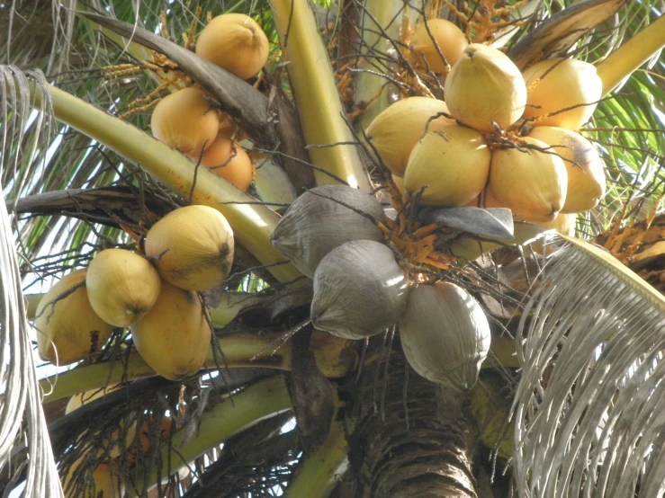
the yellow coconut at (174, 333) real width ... 0.2 m
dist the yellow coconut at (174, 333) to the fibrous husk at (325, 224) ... 0.5 m
